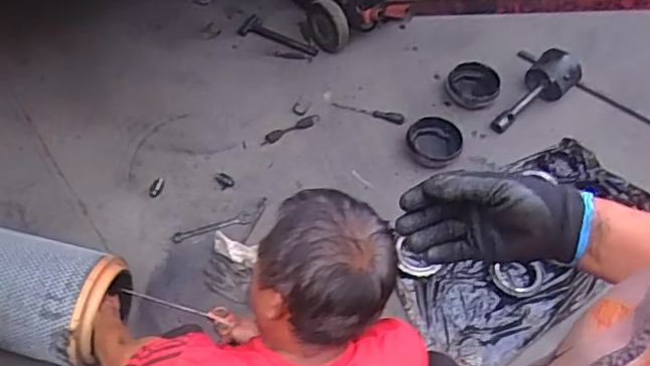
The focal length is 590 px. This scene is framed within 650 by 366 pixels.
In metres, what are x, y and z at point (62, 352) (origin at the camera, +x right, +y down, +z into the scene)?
(-0.570, 0.369, 1.219)

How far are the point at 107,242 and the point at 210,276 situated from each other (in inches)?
12.32

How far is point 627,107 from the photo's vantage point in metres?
1.955

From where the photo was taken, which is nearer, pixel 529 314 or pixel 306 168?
pixel 529 314

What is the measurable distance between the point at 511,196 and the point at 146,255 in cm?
122.7

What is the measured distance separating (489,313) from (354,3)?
40.12 inches

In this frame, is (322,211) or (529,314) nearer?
(322,211)

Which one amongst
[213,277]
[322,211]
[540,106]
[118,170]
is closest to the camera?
[322,211]

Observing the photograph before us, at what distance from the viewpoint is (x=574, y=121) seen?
1887 mm

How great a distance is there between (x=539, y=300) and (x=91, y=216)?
1.235 meters

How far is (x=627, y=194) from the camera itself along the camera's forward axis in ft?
5.775

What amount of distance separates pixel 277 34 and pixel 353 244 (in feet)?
4.726

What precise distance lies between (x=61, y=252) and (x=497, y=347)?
42.83 inches

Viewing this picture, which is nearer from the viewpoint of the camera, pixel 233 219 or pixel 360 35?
pixel 233 219

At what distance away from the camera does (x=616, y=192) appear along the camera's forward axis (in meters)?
1.765

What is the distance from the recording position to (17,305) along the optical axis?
47.71 inches

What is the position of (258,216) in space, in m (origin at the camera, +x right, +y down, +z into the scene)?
(-0.193, 0.097, 1.670)

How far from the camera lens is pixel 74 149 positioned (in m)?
1.751

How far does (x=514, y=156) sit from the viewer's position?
6.012 feet

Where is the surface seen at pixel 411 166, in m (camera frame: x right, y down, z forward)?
(0.252, -0.048, 1.780)

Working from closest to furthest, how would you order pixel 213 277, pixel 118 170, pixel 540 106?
pixel 213 277 → pixel 118 170 → pixel 540 106

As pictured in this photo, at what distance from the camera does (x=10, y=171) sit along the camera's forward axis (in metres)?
1.677

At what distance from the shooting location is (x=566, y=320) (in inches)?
61.49
